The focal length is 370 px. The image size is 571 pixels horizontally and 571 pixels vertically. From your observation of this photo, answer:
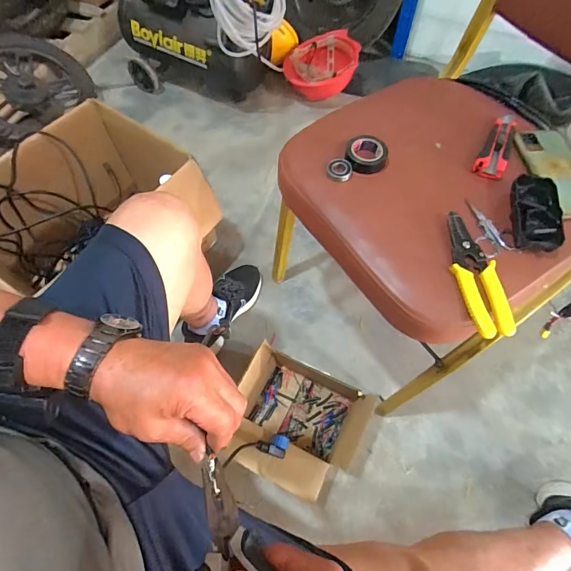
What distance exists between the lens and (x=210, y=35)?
0.993 metres

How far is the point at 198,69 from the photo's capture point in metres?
1.124

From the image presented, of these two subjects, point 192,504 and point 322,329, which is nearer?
point 192,504

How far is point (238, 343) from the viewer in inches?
33.88

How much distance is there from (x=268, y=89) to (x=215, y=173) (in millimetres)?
360

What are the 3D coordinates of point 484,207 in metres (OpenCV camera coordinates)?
(0.275, -0.108, 0.509)

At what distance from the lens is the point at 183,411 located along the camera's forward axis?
268 millimetres

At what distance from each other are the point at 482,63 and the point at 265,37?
0.798m

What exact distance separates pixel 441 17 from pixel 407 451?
1396 millimetres

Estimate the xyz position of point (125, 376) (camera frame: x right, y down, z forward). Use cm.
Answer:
(-12.0, 6.8, 27.6)

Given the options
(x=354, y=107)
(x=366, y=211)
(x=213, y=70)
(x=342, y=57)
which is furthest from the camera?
(x=342, y=57)

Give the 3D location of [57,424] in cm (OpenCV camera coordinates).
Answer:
(-22.0, 13.4, 35.5)

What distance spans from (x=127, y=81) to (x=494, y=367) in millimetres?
1455

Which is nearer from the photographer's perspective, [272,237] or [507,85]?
[272,237]

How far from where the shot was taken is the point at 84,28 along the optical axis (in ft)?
4.218

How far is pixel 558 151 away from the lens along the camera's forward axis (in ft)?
1.720

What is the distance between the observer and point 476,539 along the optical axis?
554mm

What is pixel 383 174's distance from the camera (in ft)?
1.713

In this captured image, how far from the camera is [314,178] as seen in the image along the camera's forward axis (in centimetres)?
51.0

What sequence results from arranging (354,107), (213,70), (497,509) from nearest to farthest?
1. (354,107)
2. (497,509)
3. (213,70)

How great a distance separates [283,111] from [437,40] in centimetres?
64.8

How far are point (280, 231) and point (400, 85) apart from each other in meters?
0.387

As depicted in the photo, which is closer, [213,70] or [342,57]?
[213,70]
